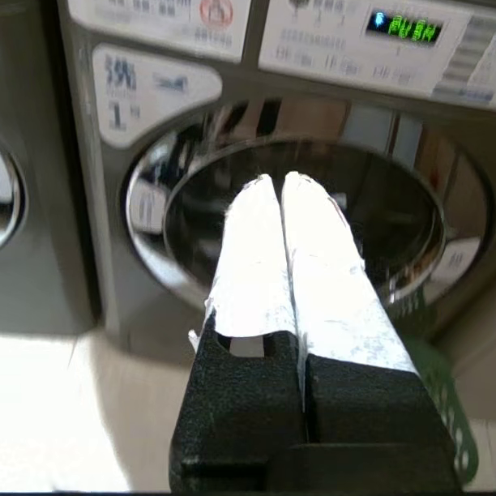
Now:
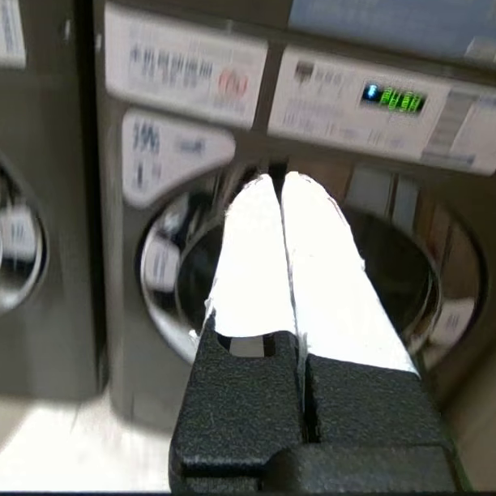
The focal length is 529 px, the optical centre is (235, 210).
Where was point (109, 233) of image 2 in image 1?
[90, 173]
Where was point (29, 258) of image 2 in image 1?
[7, 200]
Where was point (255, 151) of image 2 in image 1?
[245, 89]
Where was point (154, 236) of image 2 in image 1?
[138, 177]
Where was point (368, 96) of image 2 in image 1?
[374, 25]
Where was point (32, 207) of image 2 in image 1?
[3, 148]
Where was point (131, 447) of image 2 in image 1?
[130, 378]
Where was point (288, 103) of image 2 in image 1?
[281, 33]
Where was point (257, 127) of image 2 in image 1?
[246, 62]
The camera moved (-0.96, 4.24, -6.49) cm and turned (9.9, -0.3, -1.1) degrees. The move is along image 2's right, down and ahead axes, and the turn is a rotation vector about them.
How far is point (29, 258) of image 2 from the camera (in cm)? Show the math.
Match in image 1: (7, 200)
Lens distortion: small
Corrected for the turn = (7, 200) rotated by (-9.9, 0.3, 1.1) degrees = (7, 288)
Shift in y = 288 - 258 = 30 px
Pixels from centre = 288 - 210 = 78 px
Depth = (focal length * move down - pixels from centre * move ahead) / shift = (529 * 4.24 - 78 * (-6.49)) / 30 = (2242.96 - (-506.22)) / 30 = 2749.18 / 30 = 91.6 cm
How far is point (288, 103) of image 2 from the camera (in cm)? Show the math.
Match in image 1: (281, 33)
Lens distortion: small
Corrected for the turn = (281, 33) rotated by (-9.9, 0.3, 1.1) degrees = (284, 131)
Shift in y = 131 - 103 = 28 px
Pixels from centre = 131 - 210 = -79 px
Depth = (focal length * move down - pixels from centre * move ahead) / shift = (529 * 4.24 - (-79) * (-6.49)) / 28 = (2242.96 - 512.71) / 28 = 1730.25 / 28 = 61.8 cm
